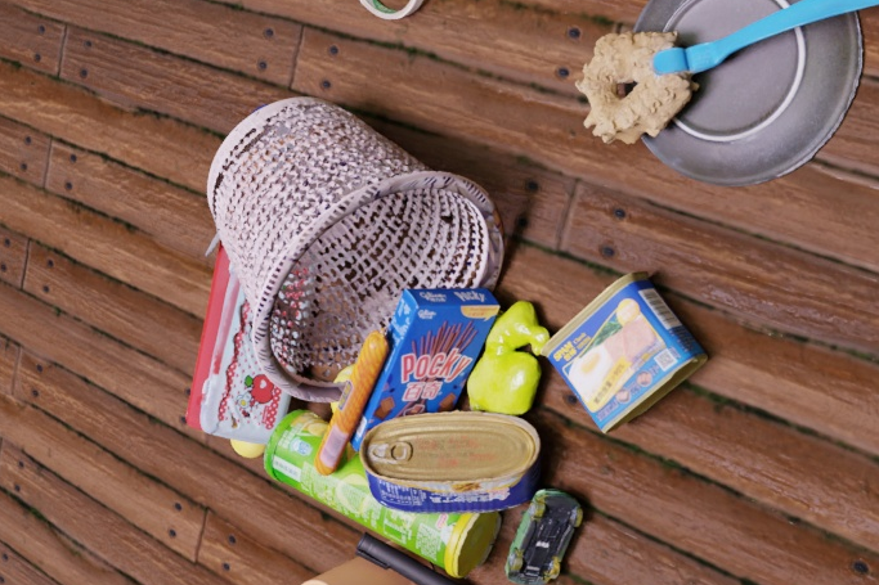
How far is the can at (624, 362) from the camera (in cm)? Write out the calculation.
Opposite edges: (571, 391), (674, 313)
Actual size across the line of sight: about 10.0 cm
Size in the image = sqrt((674 - 571)^2 + (391 - 313)^2) = 129 px
Focal length: about 1180 px
Distance = focal length * actual size / size in the image = 1180 * 10.0 / 129 = 91.5 cm
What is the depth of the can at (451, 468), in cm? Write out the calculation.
Opposite edges: (361, 458), (540, 458)
Actual size across the line of sight: about 14.8 cm
Size in the image = 540 - 361 = 179 px
Distance = focal length * actual size / size in the image = 1180 * 14.8 / 179 = 97.6 cm
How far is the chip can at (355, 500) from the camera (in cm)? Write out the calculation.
Opposite edges: (271, 435), (489, 554)
Actual size across the line of sight: about 22.0 cm
Size in the image = sqrt((489 - 271)^2 + (554 - 435)^2) = 248 px
Distance = focal length * actual size / size in the image = 1180 * 22.0 / 248 = 104.7 cm
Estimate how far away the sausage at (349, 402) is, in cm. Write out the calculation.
Opposite edges: (379, 330), (318, 472)
Actual size across the line of sight: about 12.9 cm
Size in the image = sqrt((379 - 318)^2 + (472 - 330)^2) = 155 px
Distance = focal length * actual size / size in the image = 1180 * 12.9 / 155 = 98.2 cm
